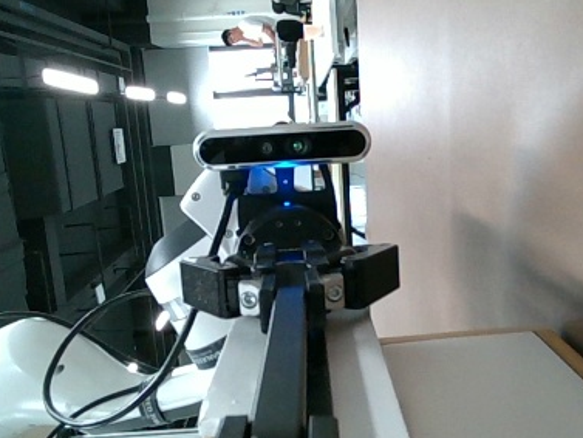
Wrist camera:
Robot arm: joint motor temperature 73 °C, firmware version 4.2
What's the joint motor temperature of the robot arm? 73 °C
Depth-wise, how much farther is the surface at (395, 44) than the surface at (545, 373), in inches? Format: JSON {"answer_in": 23.5}
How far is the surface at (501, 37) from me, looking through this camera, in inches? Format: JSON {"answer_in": 18.5}
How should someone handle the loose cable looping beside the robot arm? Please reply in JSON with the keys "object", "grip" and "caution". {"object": "cable", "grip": "hold it gently without pulling on its ends", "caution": "avoid kinking it or letting it snag on the arm's joints"}
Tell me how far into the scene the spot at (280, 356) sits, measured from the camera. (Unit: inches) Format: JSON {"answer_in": 7.5}
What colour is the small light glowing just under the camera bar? Blue
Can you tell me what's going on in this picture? A sideways view of an indoor workspace shows a white robot arm with a black gripper and a camera bar, with a person in the background.
